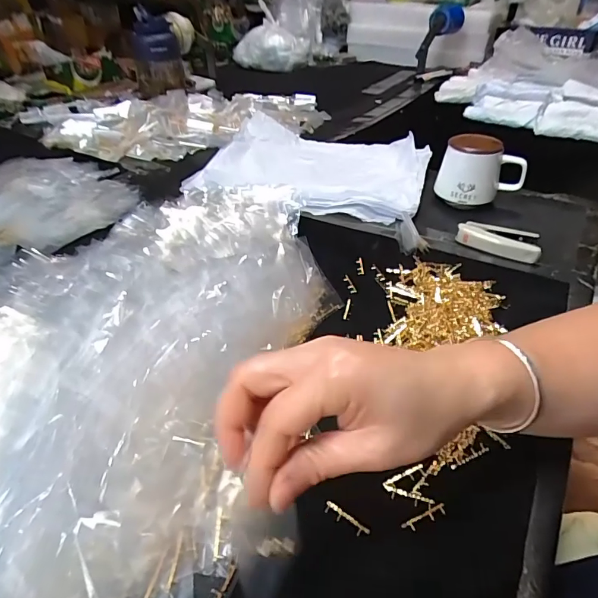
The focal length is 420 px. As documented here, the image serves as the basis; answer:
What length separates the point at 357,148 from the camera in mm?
783

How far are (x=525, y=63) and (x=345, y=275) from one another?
103.2 cm

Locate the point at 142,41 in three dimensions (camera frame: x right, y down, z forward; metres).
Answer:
(-0.355, -0.584, 0.951)

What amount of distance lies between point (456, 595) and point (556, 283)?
36.9 centimetres

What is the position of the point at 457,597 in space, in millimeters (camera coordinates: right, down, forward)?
(94, 178, 250)

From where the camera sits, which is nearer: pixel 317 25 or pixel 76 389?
pixel 76 389

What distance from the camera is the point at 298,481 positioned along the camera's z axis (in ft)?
0.652

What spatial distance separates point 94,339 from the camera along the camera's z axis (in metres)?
0.314

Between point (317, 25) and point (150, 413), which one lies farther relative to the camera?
point (317, 25)

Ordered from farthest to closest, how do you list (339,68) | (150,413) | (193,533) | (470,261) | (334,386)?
(339,68) > (470,261) > (150,413) > (193,533) > (334,386)

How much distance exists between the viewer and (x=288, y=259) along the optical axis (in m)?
0.453

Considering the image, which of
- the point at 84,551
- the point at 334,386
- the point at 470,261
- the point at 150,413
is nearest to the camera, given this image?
the point at 334,386

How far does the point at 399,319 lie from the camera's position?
43.6cm

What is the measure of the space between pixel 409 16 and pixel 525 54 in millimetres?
445

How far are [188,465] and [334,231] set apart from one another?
0.378 metres

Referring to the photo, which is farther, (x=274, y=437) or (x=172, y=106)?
(x=172, y=106)

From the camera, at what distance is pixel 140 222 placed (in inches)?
20.03

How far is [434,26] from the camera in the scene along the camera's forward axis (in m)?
1.191

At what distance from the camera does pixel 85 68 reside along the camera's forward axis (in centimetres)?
195.3

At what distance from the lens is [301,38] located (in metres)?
1.410

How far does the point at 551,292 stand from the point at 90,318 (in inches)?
18.67

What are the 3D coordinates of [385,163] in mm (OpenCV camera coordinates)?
(152, -239, 738)

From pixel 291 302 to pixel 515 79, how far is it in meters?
1.111
